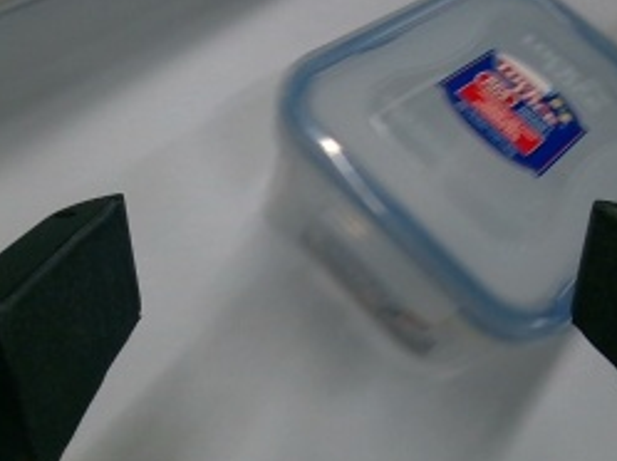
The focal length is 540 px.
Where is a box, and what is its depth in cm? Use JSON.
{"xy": [486, 137], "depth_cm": 14.1}
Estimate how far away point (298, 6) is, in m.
0.230
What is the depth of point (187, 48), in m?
0.200
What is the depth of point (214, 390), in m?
0.141
